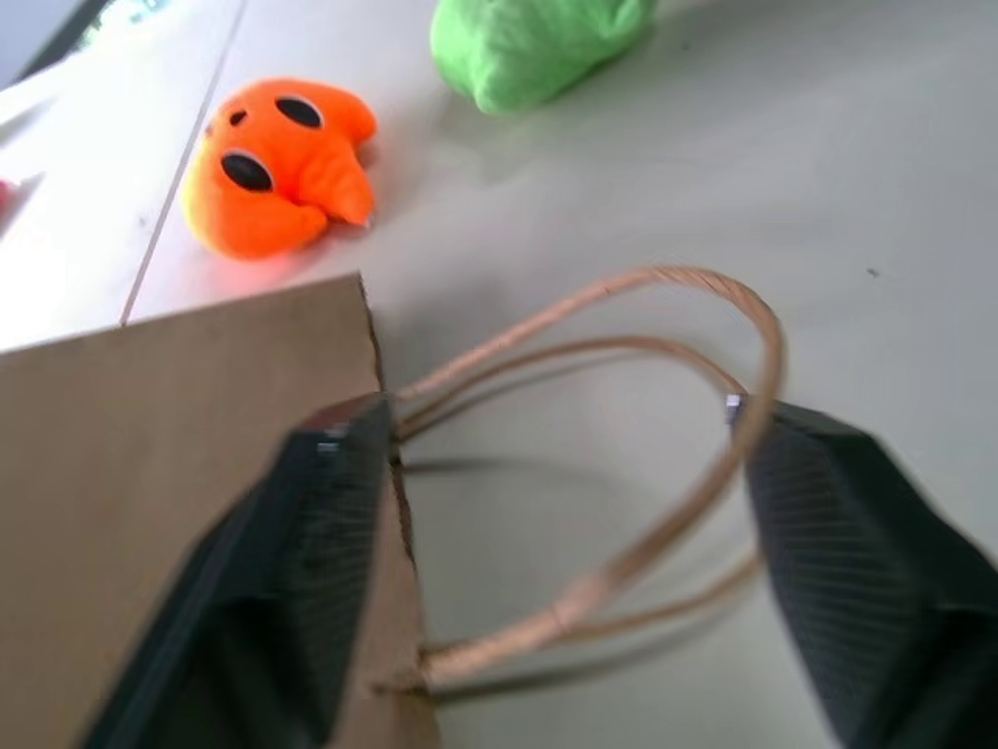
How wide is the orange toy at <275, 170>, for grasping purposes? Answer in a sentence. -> Edge to edge, the orange toy at <275, 170> spans 7.0 centimetres.
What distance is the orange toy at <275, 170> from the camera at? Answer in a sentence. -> The camera is separated from the orange toy at <275, 170> by 25.1 centimetres.
